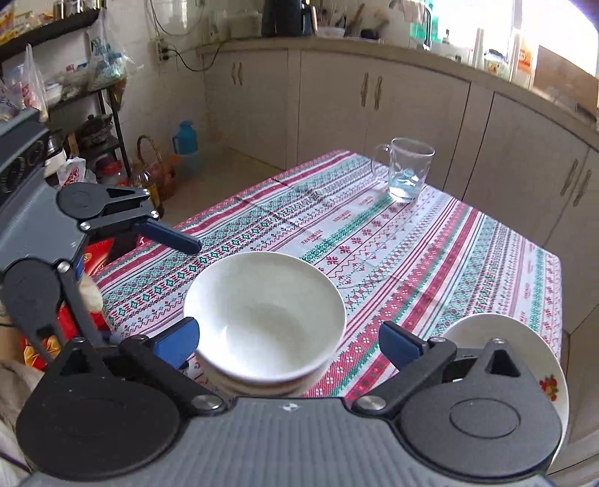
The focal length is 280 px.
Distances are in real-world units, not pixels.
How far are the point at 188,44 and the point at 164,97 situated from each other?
15.26 inches

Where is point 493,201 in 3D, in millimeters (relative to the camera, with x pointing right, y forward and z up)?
(724, 794, 202)

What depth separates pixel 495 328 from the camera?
225mm

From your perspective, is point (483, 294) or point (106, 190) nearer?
point (106, 190)

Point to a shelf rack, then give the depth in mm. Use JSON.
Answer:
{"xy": [119, 134], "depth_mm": 1091}

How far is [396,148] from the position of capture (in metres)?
0.41

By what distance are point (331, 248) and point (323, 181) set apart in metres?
0.19

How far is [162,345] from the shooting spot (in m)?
0.10

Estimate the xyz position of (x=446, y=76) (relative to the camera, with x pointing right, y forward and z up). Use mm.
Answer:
(517, 681, 605)

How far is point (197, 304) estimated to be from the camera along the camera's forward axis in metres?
0.18

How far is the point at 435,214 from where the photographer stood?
43.2cm

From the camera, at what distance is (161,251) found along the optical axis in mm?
361

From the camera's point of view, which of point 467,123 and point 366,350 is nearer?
point 366,350

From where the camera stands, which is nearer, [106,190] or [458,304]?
[106,190]

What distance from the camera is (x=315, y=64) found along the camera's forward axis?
99.1cm

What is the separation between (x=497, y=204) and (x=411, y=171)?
0.65 m

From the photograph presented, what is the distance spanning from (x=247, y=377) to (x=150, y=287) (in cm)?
22.7

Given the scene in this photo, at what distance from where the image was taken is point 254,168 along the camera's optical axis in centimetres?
164.3
